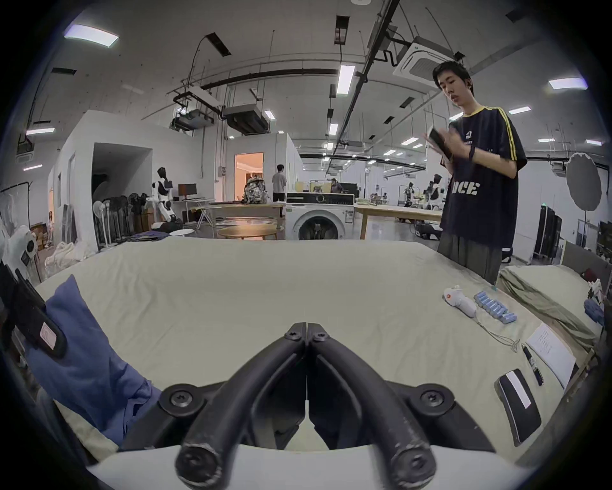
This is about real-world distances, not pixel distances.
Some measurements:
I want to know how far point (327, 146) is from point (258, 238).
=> 7.35 m
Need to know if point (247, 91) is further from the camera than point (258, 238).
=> yes
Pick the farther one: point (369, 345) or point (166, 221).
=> point (166, 221)
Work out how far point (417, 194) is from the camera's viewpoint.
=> 5.61 m
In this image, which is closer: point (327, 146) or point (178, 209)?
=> point (178, 209)
